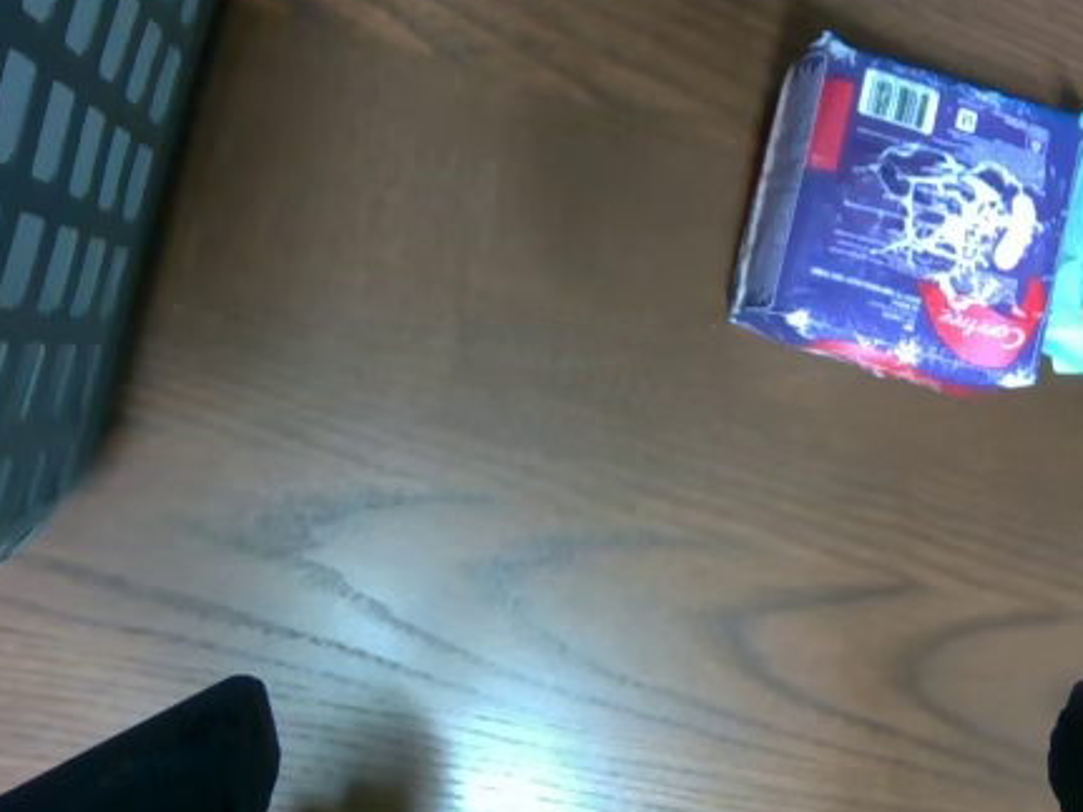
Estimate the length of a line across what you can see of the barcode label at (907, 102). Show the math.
Physical size ≈ 3.1 cm
Edge pixels: (863, 90), (935, 111)
Size in the image = √((935 - 863)² + (111 - 90)²) = 75 px
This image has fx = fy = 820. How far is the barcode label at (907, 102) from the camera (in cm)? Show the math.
Depth = focal length · physical size / size in the image = 820 · 3.1 / 75 = 33.9 cm
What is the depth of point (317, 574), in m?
0.355
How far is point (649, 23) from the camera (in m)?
0.365
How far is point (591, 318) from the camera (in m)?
0.370
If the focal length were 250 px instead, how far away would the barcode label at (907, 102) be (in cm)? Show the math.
Depth = focal length · physical size / size in the image = 250 · 3.1 / 75 = 10.3 cm
